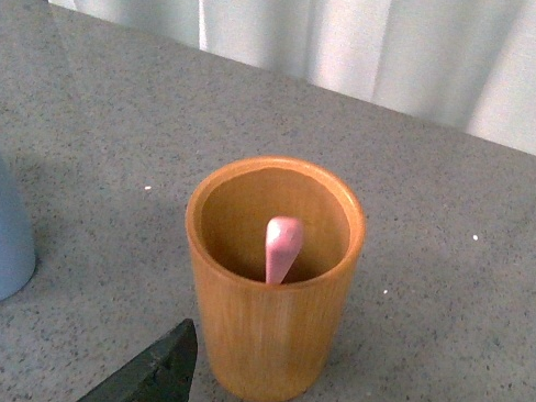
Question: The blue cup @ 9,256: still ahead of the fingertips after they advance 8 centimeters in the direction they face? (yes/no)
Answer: Yes.

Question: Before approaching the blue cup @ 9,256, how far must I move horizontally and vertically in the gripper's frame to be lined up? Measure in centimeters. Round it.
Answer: Left: 20 centimeters / down: 7 centimeters.

